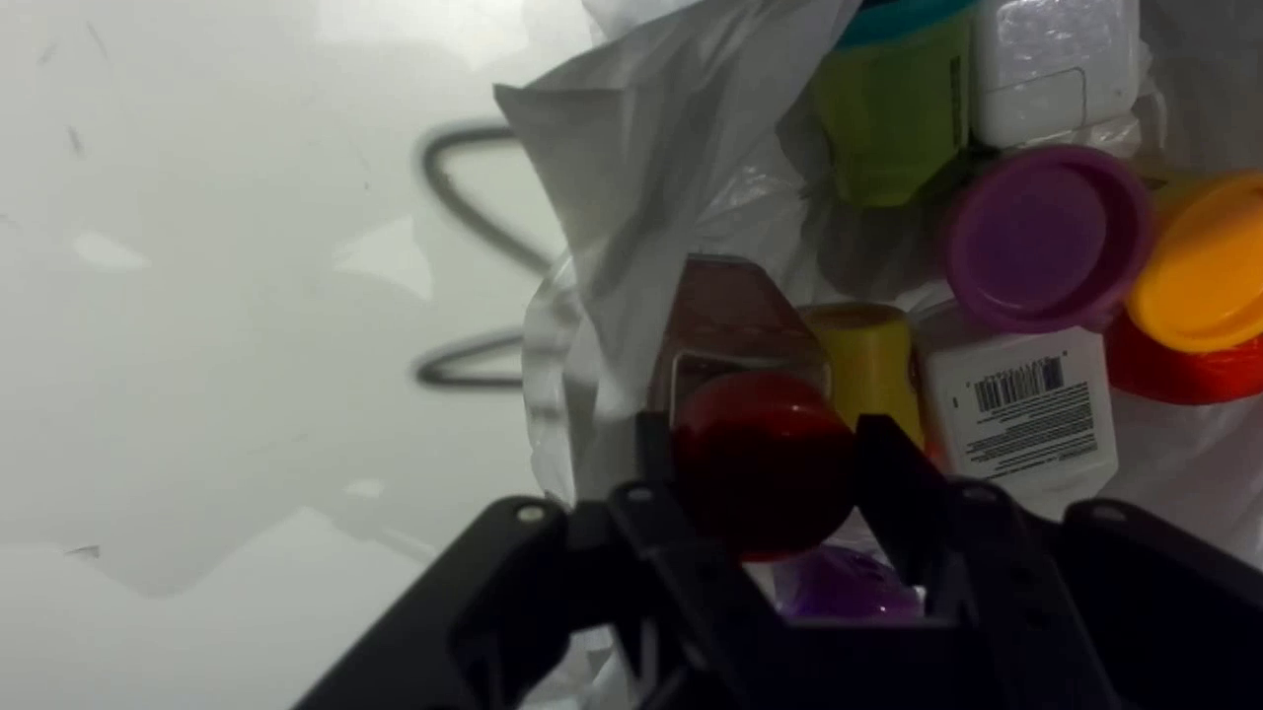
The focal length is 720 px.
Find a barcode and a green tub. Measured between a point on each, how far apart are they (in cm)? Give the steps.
Barcode: pixel (1018, 385), depth ≈ 23.1 cm
Green tub: pixel (893, 113), depth ≈ 19.1 cm
Gap in the image plane ≈ 9.1 cm
Depth gap = 23.1 − 19.1 = 4.0 cm
Straight-line distance = √(gap in the image plane² + depth gap²) = √(9.1² + 4.0²) = 9.9 cm
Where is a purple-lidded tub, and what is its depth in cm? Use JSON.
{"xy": [1047, 237], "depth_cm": 19.4}
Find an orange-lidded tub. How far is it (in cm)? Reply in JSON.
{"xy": [1198, 267], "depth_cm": 19.4}
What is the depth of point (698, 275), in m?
0.226
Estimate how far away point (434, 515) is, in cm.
29.9
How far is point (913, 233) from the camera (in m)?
0.241
